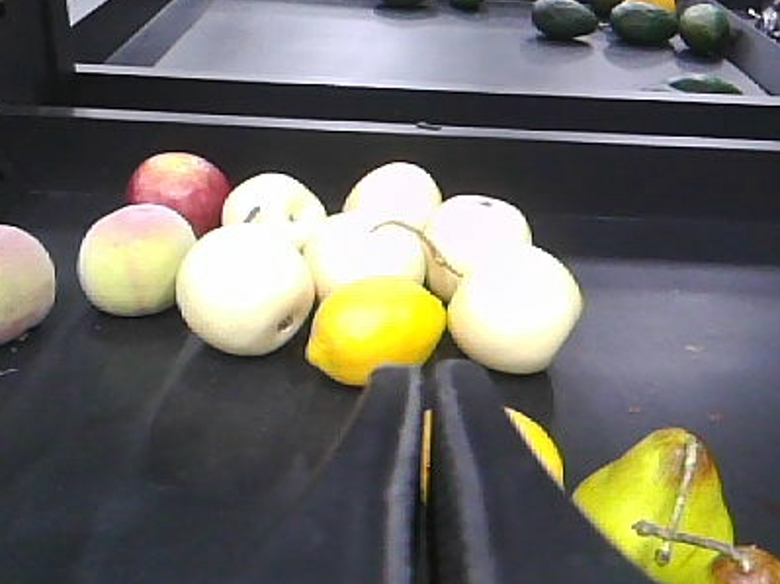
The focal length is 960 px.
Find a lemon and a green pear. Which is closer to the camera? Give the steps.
Lemon: pixel (380, 321), depth ~ 57.5 cm
Green pear: pixel (667, 479), depth ~ 41.8 cm
Compare the depths: 41.8 < 57.5
Closer: green pear
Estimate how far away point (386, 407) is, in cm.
10.2
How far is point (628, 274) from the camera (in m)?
0.751
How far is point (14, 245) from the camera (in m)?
0.617
